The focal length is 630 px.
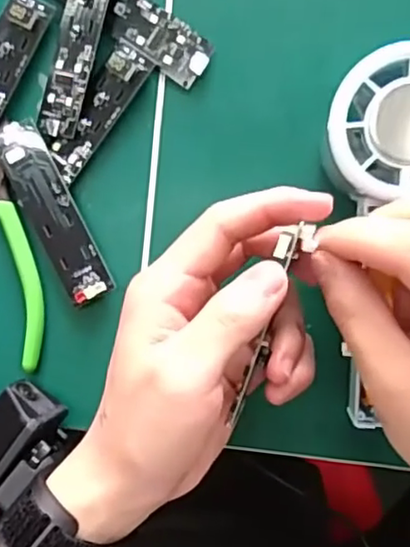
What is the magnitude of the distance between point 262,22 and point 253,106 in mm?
41

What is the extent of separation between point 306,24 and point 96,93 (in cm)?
10.4

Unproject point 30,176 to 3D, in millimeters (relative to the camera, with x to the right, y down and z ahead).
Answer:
(-85, -47, 309)

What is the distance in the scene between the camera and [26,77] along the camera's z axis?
316mm

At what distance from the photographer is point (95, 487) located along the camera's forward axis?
0.808 feet

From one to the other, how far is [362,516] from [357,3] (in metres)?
0.280

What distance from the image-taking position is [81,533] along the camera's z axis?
0.247 meters

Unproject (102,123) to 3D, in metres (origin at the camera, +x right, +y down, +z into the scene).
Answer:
(-0.050, -0.072, 0.311)

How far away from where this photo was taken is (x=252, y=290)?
0.235 metres

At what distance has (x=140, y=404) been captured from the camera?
0.228 metres

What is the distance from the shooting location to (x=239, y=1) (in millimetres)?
317

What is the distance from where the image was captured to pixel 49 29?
1.041 feet

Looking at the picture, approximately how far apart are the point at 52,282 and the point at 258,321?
0.408 ft

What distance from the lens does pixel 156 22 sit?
31.2 centimetres

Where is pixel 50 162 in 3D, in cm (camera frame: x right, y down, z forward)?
(-7.5, -5.3, 30.8)

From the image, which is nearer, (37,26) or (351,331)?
(351,331)

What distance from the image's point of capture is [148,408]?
0.226m

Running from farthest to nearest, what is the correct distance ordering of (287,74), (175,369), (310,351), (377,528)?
(377,528)
(287,74)
(310,351)
(175,369)

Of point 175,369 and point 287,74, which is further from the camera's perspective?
point 287,74

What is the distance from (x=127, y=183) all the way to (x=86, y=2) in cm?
8.6

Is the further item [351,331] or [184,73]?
[184,73]

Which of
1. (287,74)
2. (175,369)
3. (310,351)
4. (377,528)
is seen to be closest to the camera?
(175,369)

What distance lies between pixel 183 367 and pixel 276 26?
0.584 feet
